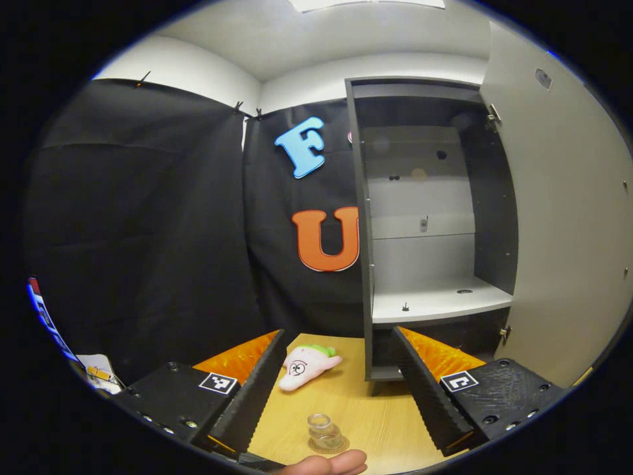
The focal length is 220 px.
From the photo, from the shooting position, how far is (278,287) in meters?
0.971

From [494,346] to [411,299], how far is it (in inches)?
11.95

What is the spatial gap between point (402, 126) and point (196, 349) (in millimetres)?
1316

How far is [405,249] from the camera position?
2.083ft

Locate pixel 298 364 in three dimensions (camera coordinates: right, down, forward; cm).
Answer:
(-7.2, 45.3, 55.6)

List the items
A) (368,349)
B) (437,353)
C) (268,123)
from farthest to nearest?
(268,123) > (368,349) > (437,353)

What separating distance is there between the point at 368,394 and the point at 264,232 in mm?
861

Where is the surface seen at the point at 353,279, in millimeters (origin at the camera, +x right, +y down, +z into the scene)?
(153, 199, 852)

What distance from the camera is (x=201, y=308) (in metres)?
0.774

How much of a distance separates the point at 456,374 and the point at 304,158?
102.8 cm

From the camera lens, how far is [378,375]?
1.323 ft

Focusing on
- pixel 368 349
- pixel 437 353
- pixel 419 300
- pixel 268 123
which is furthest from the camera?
pixel 268 123

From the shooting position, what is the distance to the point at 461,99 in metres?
0.326

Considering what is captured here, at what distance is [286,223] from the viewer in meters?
0.955

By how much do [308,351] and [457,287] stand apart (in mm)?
518

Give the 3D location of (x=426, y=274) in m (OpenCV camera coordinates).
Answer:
(0.364, 0.139, 0.622)

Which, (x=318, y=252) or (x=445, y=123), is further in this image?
(x=318, y=252)

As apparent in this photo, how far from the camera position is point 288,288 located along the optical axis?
950mm

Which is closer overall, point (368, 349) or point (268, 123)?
point (368, 349)

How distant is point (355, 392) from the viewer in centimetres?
47.3

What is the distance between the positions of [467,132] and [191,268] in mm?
1178

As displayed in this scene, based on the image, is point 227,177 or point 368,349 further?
point 227,177

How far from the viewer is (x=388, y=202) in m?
0.640
